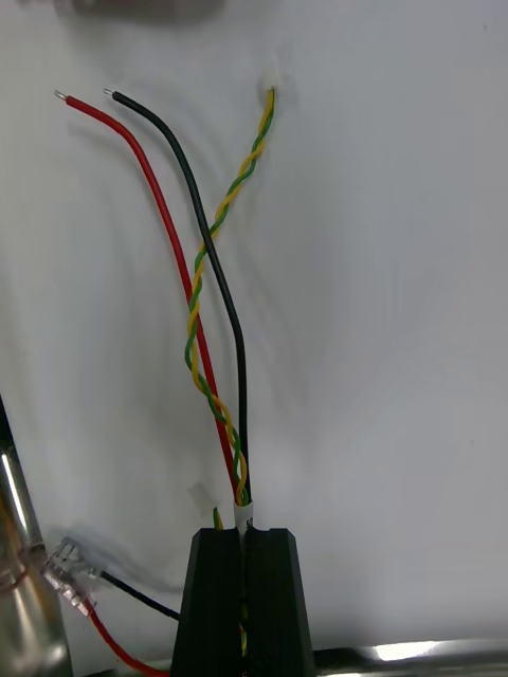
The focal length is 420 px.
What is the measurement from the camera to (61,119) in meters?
0.10

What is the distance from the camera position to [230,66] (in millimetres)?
94

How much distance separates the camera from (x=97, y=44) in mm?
93

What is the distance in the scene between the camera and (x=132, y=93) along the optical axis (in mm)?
96

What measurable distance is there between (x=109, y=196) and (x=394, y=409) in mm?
94

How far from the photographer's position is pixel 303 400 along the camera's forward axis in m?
0.12

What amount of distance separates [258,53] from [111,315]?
0.07 m

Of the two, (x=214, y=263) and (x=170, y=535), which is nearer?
(x=214, y=263)

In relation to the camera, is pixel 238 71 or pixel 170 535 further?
pixel 170 535

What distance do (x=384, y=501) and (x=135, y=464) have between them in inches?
2.97

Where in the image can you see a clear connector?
[69,577]

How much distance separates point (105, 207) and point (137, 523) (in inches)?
3.68

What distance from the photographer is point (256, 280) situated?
0.352ft

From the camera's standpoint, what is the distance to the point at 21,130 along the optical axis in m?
0.10

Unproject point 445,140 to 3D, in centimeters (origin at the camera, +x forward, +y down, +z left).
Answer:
(9.8, -4.7, -4.7)

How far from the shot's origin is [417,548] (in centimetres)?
13.1

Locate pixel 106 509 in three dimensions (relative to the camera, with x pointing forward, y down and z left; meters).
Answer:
(0.128, 0.053, 0.043)
